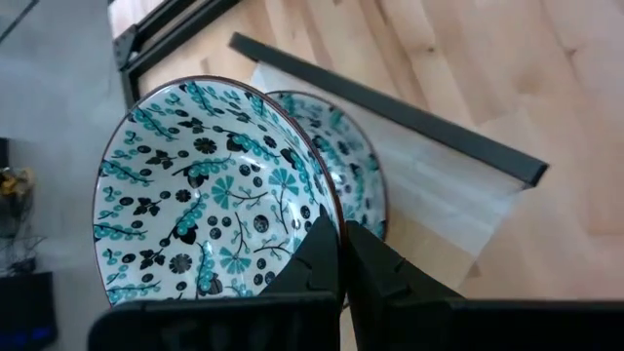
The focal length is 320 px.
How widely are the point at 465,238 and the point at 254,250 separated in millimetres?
115

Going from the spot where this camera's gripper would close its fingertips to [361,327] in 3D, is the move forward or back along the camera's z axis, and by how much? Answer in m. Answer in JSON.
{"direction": "back", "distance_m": 0.031}

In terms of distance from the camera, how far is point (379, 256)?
0.253 feet

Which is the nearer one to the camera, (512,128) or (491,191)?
(491,191)

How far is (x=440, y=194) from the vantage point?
0.183 metres

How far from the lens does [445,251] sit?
179 mm

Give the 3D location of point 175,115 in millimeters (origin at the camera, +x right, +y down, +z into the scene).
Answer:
(-59, -27, 135)

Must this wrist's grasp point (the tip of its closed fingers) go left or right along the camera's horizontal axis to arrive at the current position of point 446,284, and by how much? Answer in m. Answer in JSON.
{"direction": "right", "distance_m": 0.064}

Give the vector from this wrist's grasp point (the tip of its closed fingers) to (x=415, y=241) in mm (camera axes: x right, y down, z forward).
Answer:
(50, 18, 77)

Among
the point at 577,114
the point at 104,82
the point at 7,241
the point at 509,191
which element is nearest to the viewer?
the point at 509,191

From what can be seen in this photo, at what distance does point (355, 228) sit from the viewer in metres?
0.097

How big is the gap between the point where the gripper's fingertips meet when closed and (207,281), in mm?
81

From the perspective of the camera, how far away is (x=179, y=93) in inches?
4.90

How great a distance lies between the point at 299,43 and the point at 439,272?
1.060 ft

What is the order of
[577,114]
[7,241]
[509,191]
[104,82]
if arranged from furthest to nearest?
1. [7,241]
2. [104,82]
3. [577,114]
4. [509,191]

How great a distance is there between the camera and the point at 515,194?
0.166 meters

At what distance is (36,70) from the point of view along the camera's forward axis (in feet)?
8.094

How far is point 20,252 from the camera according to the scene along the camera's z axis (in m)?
2.320

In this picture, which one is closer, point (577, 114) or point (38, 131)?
point (577, 114)

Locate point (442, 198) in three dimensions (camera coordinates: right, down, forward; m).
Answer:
(0.074, 0.011, 0.182)

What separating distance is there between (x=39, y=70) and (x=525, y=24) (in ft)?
10.711

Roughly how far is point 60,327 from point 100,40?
1.955m

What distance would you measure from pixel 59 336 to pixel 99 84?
1.720 m

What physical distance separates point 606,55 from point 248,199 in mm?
318

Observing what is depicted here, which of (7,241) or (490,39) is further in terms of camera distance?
(7,241)

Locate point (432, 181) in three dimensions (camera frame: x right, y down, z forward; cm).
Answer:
(6.9, 0.2, 18.6)

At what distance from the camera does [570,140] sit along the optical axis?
0.269 m
